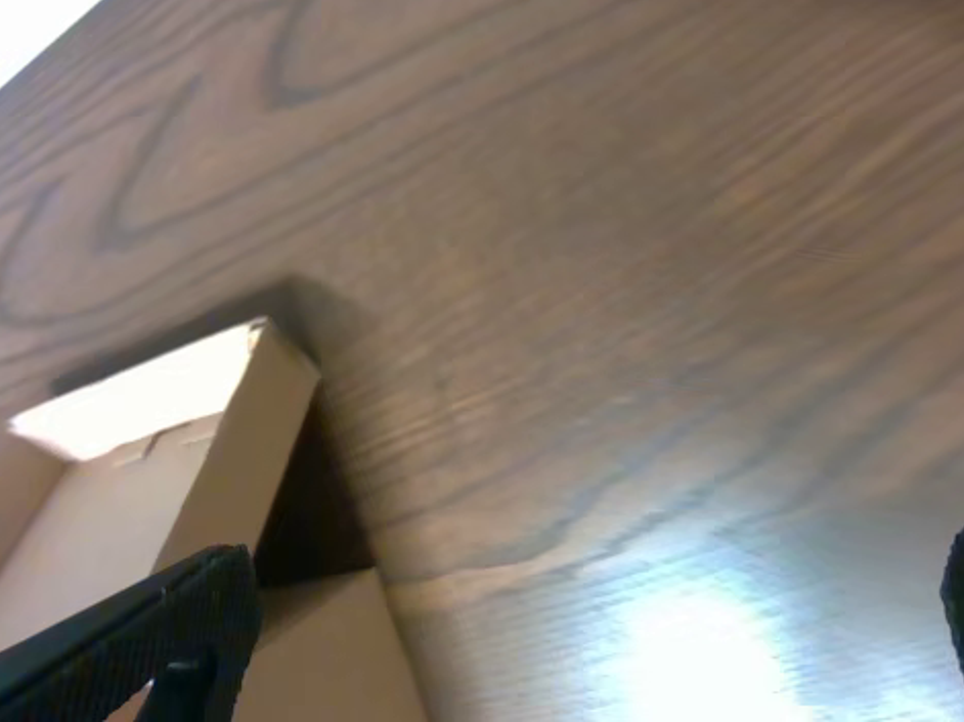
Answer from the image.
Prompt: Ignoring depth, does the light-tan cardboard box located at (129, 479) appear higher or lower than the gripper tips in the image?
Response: higher

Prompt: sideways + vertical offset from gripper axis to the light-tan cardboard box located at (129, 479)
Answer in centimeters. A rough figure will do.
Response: left by 23 centimeters, then down by 13 centimeters

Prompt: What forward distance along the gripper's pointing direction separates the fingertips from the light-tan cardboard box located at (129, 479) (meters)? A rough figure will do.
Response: about 0.21 meters

